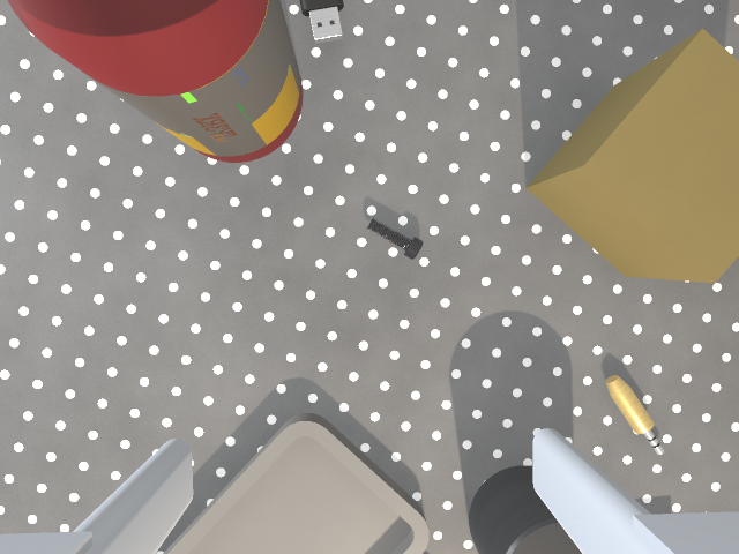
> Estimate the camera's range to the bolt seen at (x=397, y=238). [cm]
around 23.0 centimeters
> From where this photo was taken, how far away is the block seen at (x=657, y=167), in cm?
around 17.9 centimeters
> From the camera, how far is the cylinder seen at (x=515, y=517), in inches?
around 8.0 inches
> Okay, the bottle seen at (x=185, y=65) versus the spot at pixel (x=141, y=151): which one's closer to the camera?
the bottle seen at (x=185, y=65)
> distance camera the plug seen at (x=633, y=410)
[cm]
around 23.4 centimeters
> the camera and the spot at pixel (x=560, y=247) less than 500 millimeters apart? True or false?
true
